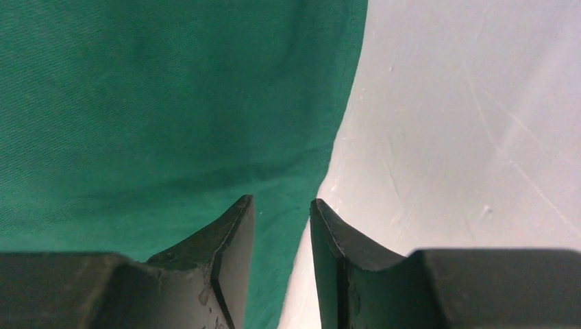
The left-right offset of the green cloth located at column 174, row 97 with respect to the end effector is 41 millimeters to the left.
